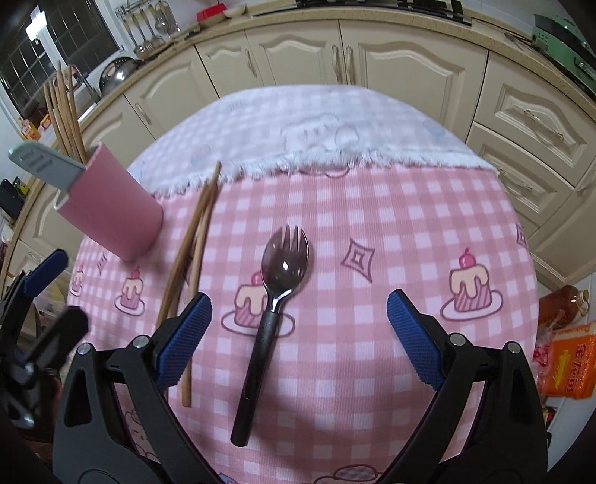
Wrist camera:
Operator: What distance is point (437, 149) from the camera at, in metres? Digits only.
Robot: 0.188
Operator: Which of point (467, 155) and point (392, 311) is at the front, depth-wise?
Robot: point (392, 311)
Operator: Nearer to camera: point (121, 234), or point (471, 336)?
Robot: point (471, 336)
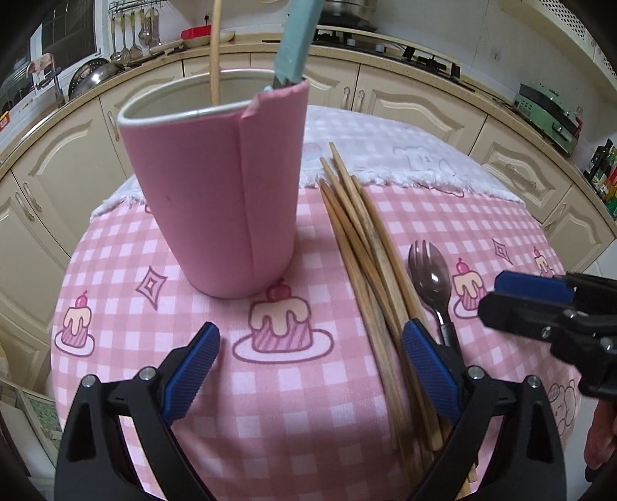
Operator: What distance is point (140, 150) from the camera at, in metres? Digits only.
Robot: 0.057
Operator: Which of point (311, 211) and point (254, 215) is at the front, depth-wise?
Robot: point (254, 215)
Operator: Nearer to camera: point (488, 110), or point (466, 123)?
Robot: point (488, 110)
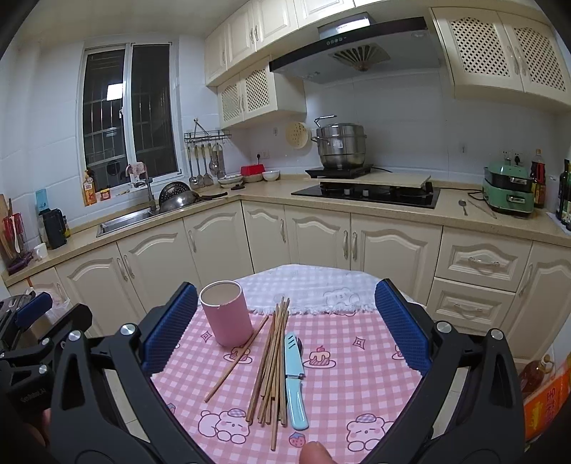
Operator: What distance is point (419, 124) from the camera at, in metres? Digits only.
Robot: 1.056
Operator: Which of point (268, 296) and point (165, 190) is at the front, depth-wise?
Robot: point (268, 296)
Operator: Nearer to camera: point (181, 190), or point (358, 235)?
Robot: point (358, 235)
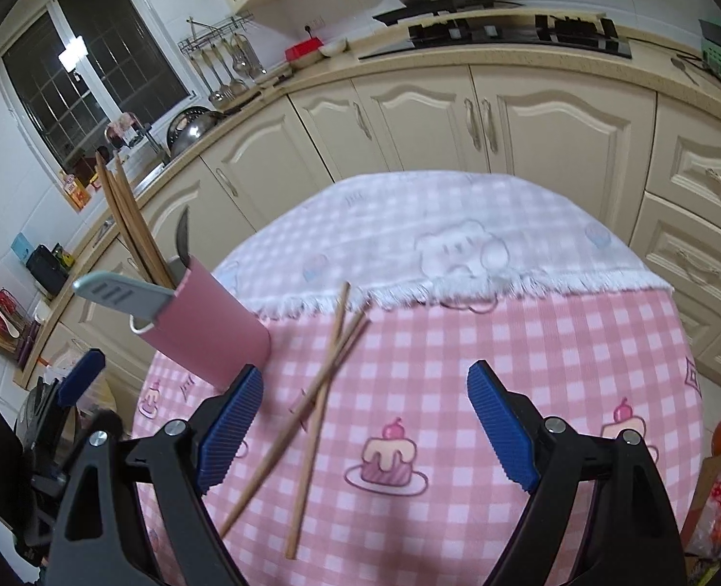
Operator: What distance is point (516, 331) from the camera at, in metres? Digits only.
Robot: 0.190
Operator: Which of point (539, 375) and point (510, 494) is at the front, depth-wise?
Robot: point (510, 494)
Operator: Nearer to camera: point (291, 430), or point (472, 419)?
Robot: point (472, 419)
